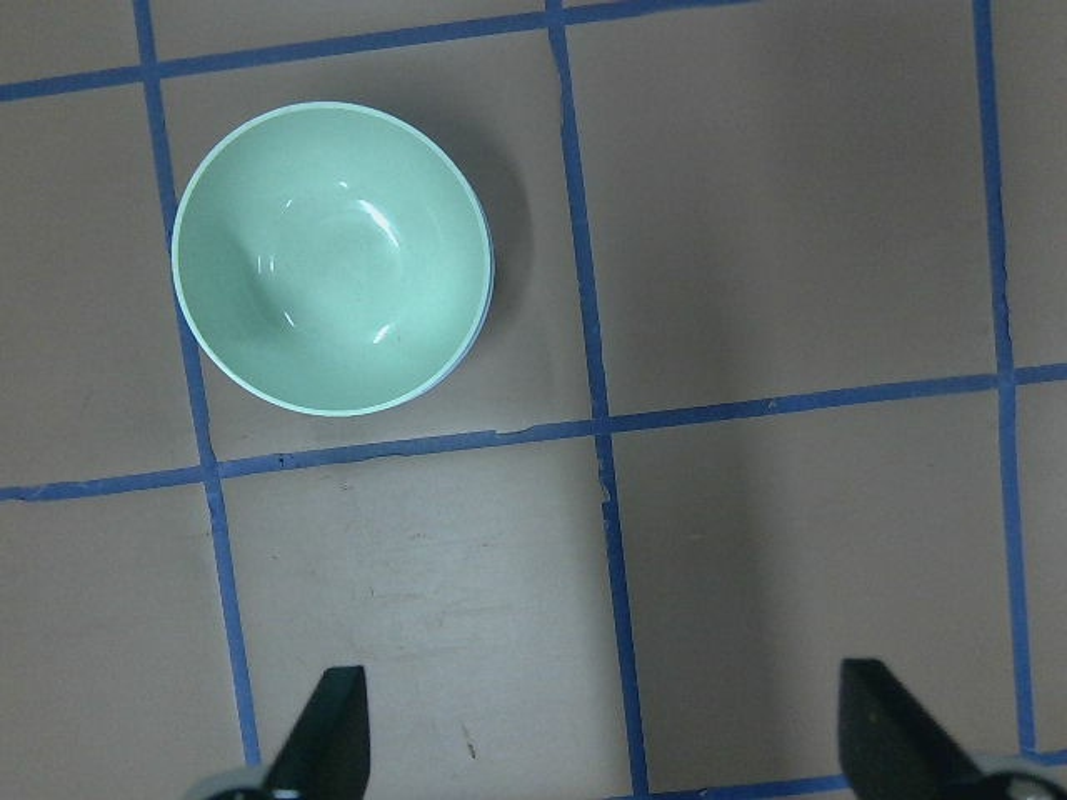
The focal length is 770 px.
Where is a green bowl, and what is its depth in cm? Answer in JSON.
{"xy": [325, 257], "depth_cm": 44.5}
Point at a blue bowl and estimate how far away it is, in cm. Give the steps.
Pixel: (479, 307)
Edge pixels: (260, 117), (403, 402)
Apparent span = sqrt((403 - 260)**2 + (402 - 117)**2) = 319 px
True span ~ 15.5 cm
Depth = focal length * true span / apparent span = 770 * 15.5 / 319 = 37.4 cm
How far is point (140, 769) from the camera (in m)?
0.487
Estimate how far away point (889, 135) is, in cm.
44.7
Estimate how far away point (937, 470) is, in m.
0.462
